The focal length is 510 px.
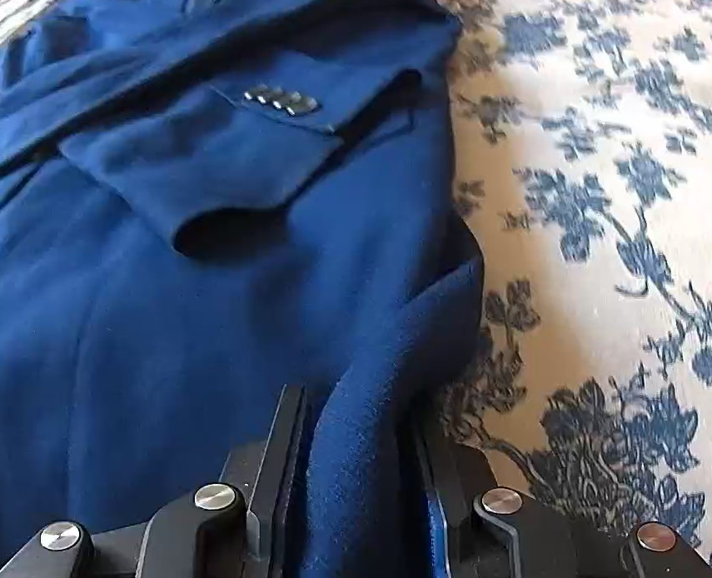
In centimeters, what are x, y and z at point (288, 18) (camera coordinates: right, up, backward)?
(-4.2, 16.6, -28.3)

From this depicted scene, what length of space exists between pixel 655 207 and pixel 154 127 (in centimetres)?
23.0

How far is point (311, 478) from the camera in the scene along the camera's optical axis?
0.09m

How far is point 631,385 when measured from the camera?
12.4 cm

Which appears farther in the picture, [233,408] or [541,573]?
[233,408]

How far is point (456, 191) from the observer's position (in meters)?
0.19

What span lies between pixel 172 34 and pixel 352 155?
23.2cm

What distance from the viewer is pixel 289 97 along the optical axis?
232 mm

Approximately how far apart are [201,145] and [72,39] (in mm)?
303

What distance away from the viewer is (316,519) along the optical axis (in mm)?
82

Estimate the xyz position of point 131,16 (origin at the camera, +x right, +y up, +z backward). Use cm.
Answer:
(-20.6, 24.9, -39.1)

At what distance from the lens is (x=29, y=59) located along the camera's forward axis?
1.182ft

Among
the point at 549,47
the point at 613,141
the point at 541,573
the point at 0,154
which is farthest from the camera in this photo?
the point at 549,47

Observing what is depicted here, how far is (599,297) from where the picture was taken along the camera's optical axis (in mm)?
144

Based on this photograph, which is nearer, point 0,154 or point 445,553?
point 445,553

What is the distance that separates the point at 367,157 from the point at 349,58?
0.367ft

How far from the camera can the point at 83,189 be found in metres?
0.22

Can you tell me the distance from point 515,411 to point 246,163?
0.475 ft

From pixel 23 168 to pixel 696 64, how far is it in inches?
16.07

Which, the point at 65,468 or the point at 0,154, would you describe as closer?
the point at 65,468

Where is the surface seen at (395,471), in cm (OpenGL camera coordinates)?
(0.7, -3.4, -9.1)

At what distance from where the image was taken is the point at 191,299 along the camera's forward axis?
0.16 metres

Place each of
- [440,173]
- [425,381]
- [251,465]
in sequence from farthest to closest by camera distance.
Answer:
[440,173] > [425,381] > [251,465]
